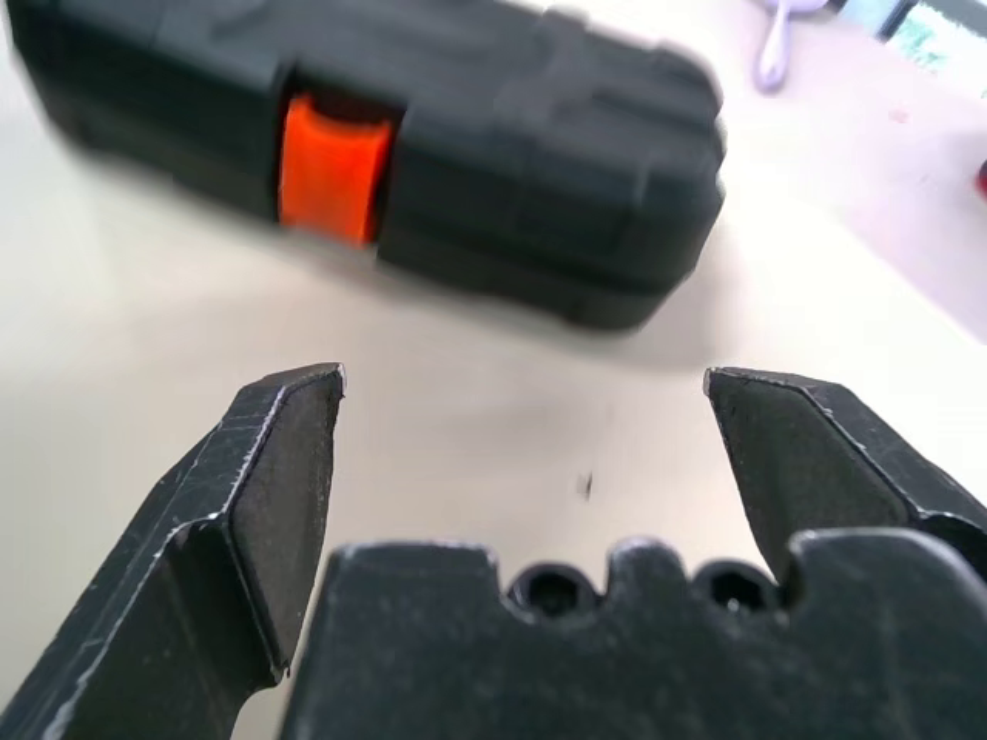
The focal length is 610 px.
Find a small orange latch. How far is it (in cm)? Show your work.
Position in the image: (333, 161)
Edges: (320, 231), (340, 122)
Span in pixels = sqrt((340 - 320)^2 + (231 - 122)^2) = 111 px
Physical span ≈ 3.4 cm
Distance = focal length * physical span / span in pixels = 610 * 3.4 / 111 = 18.7 cm
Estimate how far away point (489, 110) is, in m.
0.180
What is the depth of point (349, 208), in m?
0.185
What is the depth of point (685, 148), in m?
0.199
